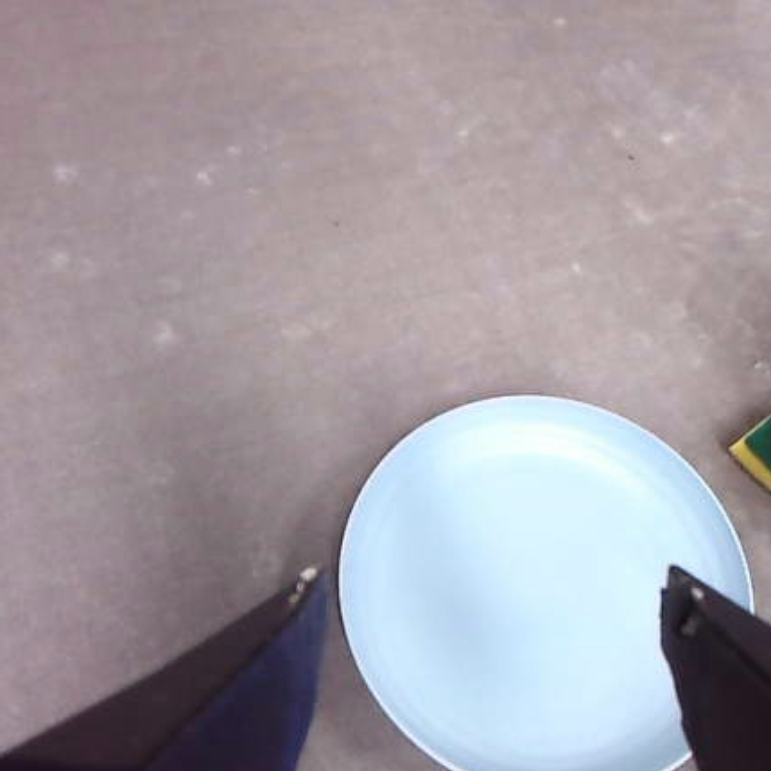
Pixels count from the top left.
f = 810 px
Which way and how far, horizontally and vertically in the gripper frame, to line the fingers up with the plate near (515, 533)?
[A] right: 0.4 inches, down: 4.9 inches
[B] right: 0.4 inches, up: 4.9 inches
A
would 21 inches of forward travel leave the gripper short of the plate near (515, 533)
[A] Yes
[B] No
B
